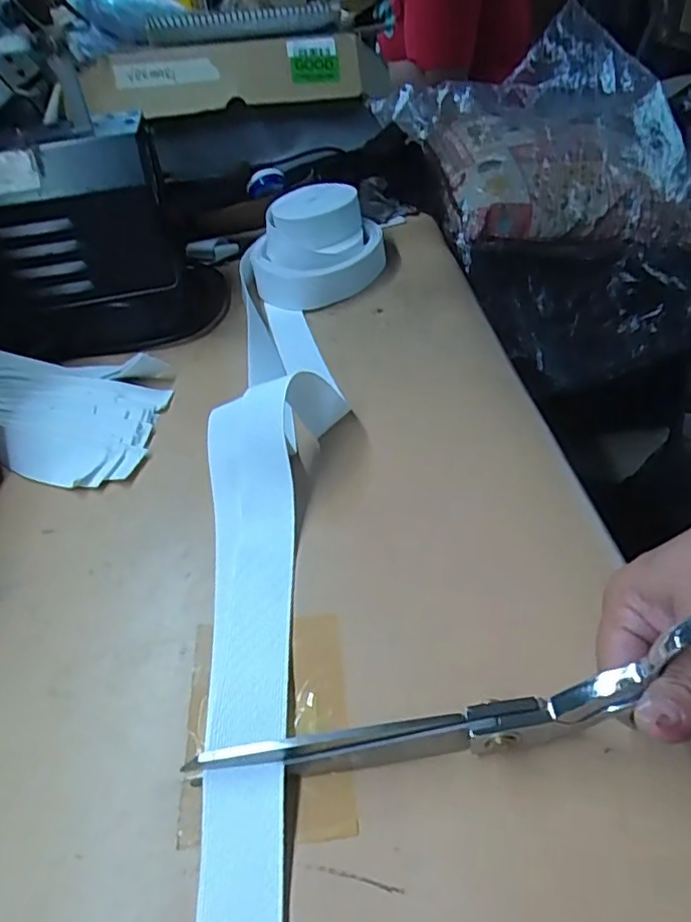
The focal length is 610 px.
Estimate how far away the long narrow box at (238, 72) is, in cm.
61.6
